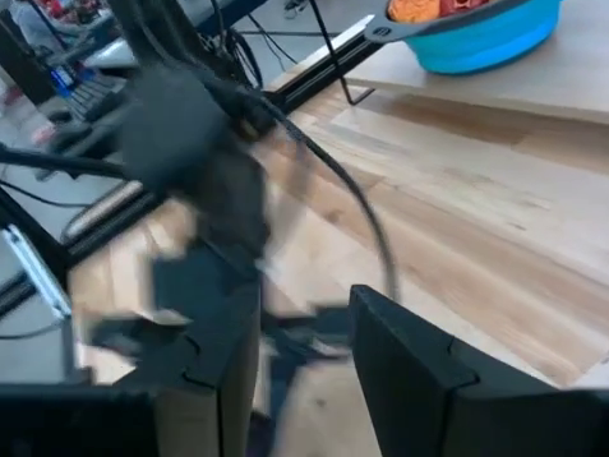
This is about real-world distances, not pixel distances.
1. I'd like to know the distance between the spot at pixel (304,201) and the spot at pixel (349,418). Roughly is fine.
The estimated distance from the spot at pixel (349,418) to the spot at pixel (304,201) is 27 cm.
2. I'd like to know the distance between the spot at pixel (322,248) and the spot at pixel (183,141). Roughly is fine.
The estimated distance from the spot at pixel (183,141) to the spot at pixel (322,248) is 25 cm.
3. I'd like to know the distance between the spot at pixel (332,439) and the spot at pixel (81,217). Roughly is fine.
The estimated distance from the spot at pixel (81,217) to the spot at pixel (332,439) is 62 cm.
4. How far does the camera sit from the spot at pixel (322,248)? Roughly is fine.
In this image, the depth of the spot at pixel (322,248) is roughly 43 cm.
